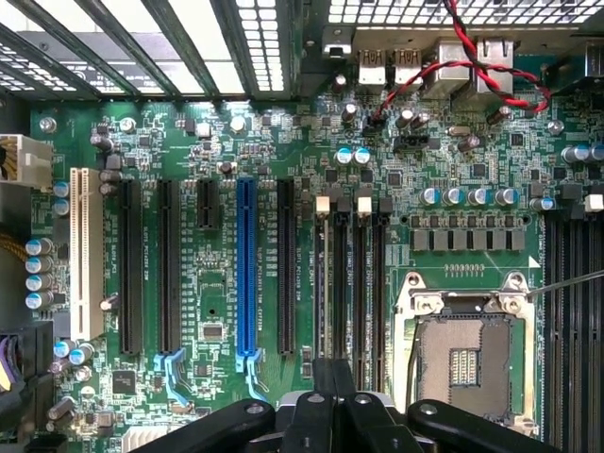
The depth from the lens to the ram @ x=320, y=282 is 0.197 m.
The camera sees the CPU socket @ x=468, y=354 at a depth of 0.199 m.
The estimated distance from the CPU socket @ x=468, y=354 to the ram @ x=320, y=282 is 0.089 m.
